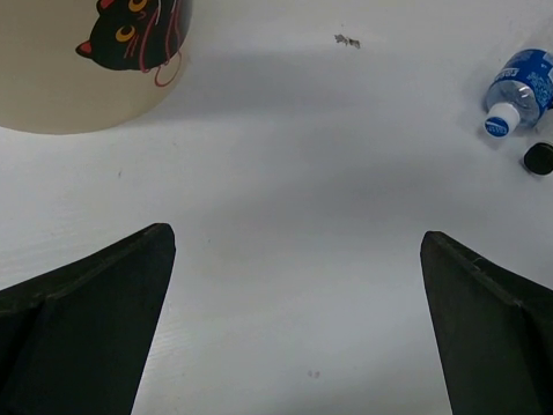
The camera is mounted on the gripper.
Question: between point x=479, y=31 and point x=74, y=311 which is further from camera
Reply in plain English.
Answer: Point x=479, y=31 is further away.

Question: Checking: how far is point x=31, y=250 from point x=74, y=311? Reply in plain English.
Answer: My estimate is 26.0 cm.

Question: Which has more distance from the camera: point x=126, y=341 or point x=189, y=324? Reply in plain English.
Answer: Probably point x=189, y=324.

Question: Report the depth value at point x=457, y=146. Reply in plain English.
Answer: Around 45.5 cm.

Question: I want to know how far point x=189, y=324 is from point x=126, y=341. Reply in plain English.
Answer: It's about 21.4 cm.

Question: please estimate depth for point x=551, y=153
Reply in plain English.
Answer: 43.8 cm from the camera.

